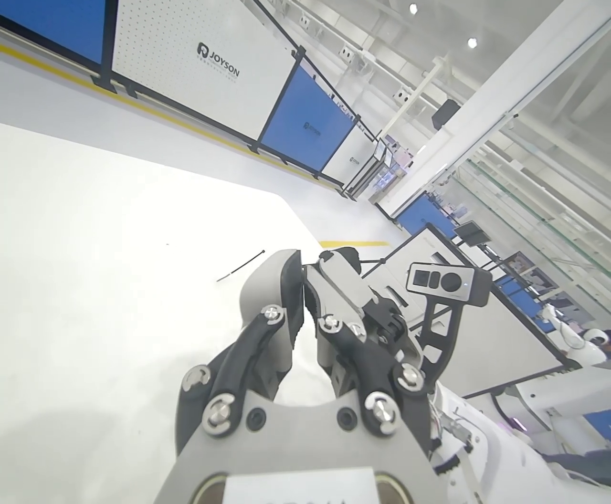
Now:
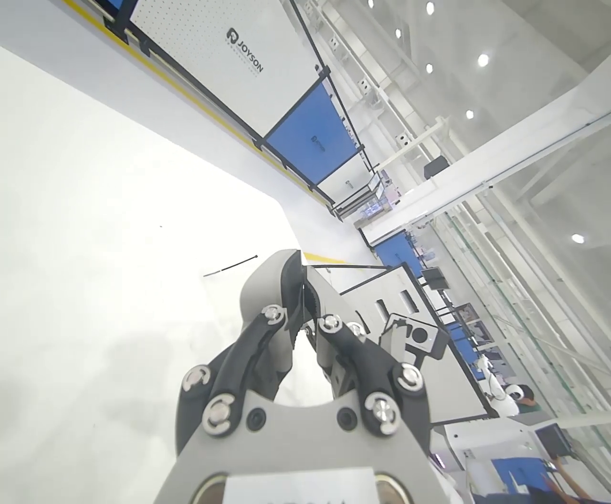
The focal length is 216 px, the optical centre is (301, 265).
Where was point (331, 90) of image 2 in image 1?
[313, 70]
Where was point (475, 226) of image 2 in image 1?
[507, 165]
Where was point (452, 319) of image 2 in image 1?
[502, 272]
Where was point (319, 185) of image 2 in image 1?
[323, 171]
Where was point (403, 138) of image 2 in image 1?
[401, 95]
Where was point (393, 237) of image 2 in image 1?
[414, 203]
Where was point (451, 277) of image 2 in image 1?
[491, 228]
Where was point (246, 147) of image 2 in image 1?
[242, 154]
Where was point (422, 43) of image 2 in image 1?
out of view
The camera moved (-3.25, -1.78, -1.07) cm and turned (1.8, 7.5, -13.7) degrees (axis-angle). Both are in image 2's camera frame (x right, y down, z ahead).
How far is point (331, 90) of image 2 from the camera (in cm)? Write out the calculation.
Match in image 1: (313, 70)
Lens distortion: small
Without the rotation = (313, 70) rotated by (-1.8, -7.5, 13.7) degrees = (328, 89)
Disparity in x = 328 - 331 = -3 px, too small to triangulate
Depth by eye ≈ 204.8 cm
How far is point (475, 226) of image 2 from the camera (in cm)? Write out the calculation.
Match in image 1: (507, 165)
Lens distortion: small
Without the rotation = (507, 165) rotated by (-1.8, -7.5, 13.7) degrees = (472, 226)
Disparity in x = 472 - 475 = -3 px, too small to triangulate
Depth by eye ≈ 432.0 cm
